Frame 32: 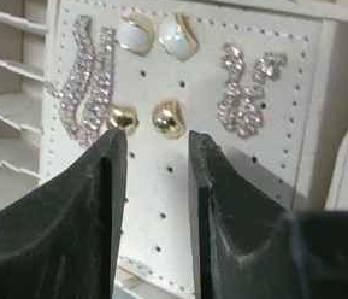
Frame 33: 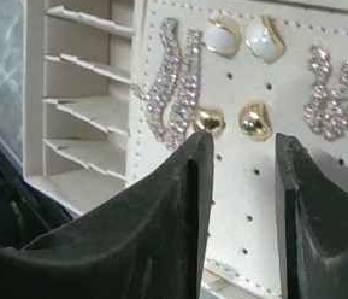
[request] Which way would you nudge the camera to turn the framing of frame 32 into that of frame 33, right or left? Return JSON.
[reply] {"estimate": "left"}
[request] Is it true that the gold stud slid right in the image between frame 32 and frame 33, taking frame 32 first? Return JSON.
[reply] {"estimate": "yes"}
